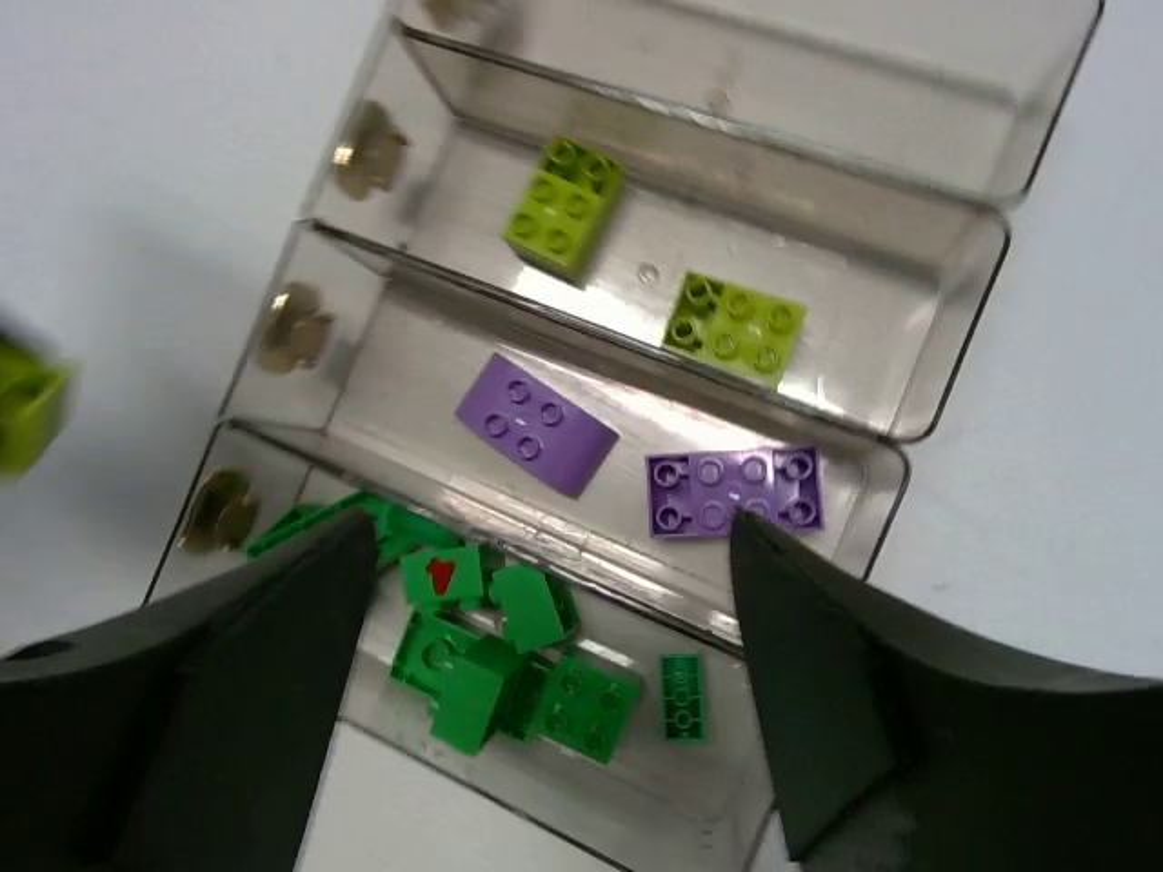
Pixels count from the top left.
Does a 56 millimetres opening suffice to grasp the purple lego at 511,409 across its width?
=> yep
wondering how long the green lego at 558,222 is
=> 50 millimetres
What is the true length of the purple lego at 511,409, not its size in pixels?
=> 61 millimetres
